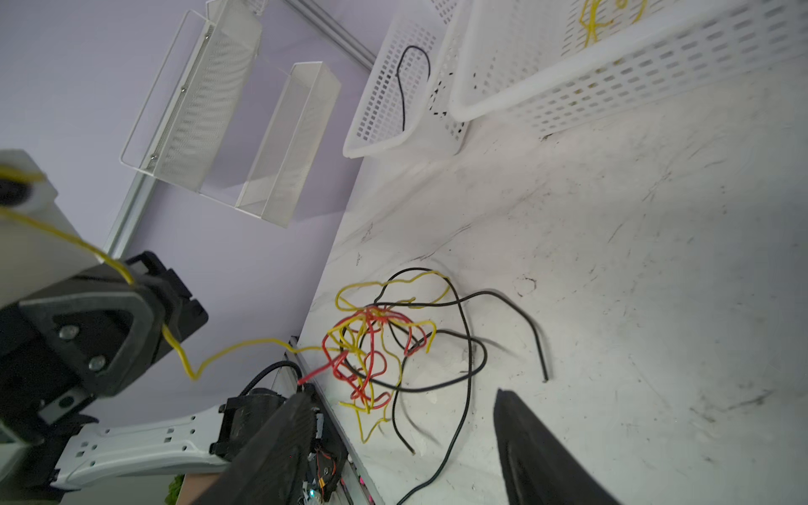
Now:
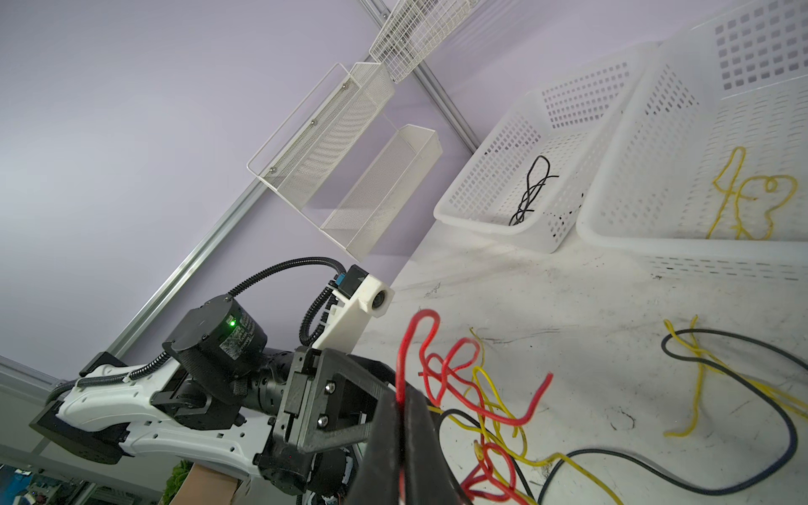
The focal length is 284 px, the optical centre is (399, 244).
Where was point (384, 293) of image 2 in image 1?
moved
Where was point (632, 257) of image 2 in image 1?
[523, 128]
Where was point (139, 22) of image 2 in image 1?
out of view
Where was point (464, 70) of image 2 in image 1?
out of view
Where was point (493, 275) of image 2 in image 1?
[413, 196]
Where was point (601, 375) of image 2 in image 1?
[506, 252]
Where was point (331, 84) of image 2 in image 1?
[192, 39]
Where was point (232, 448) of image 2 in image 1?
[184, 447]
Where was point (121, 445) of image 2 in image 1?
[54, 484]
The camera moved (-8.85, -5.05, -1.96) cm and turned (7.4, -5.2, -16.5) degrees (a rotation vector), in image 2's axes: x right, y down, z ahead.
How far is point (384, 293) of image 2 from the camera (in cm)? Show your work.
In image 1: it moved, so can't triangulate
Depth ≈ 28.5 cm
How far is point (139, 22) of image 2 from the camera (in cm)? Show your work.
In image 1: out of view, so can't triangulate
Depth ≈ 53.4 cm
